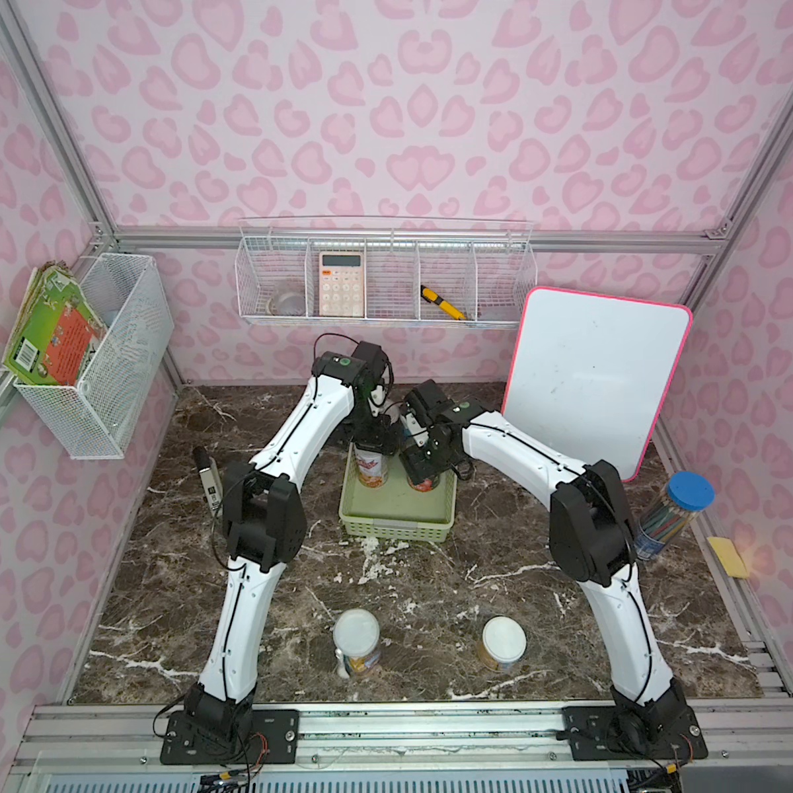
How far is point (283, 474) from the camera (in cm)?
60.3
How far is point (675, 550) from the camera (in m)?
0.94
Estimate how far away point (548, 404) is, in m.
0.95
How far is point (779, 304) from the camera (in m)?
0.87
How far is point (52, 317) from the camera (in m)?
0.74
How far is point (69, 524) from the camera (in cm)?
88.1
